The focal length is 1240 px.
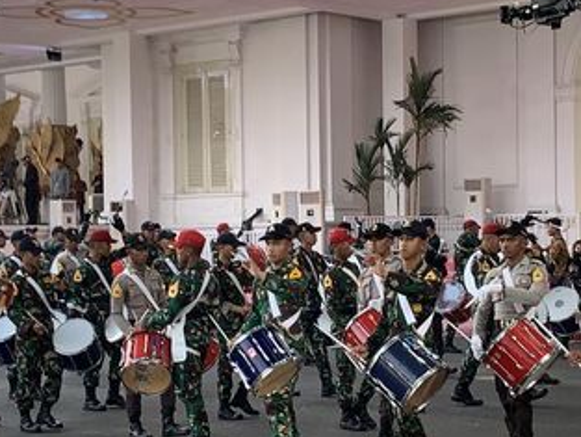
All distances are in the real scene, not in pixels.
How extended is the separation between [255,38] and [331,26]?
182 centimetres

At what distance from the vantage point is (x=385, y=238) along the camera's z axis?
966cm

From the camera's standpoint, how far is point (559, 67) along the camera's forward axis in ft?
78.7

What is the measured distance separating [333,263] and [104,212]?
15539 mm

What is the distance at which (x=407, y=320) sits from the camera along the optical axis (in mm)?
7892

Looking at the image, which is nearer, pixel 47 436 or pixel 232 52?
pixel 47 436

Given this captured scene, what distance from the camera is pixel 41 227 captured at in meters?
27.1

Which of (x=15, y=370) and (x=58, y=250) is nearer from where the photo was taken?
(x=15, y=370)

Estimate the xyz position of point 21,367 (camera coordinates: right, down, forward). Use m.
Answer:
(-2.44, 1.35, 11.14)

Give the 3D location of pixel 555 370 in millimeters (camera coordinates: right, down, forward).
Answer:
(2975, 1707, 14044)

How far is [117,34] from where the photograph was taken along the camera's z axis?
2703cm

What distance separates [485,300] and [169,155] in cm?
1876

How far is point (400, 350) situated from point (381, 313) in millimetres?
686

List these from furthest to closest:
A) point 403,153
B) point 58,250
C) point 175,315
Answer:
point 403,153
point 58,250
point 175,315

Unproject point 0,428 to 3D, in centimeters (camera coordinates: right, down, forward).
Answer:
(-263, 190, 1116)

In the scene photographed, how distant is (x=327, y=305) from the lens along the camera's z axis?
11.4 m

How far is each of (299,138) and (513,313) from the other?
642 inches

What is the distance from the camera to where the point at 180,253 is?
9.29 meters

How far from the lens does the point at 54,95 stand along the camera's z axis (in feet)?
102

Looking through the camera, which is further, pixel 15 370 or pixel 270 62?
pixel 270 62

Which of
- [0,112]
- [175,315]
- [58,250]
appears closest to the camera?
[175,315]

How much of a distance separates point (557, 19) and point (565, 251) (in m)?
4.95

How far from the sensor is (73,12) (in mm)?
24023
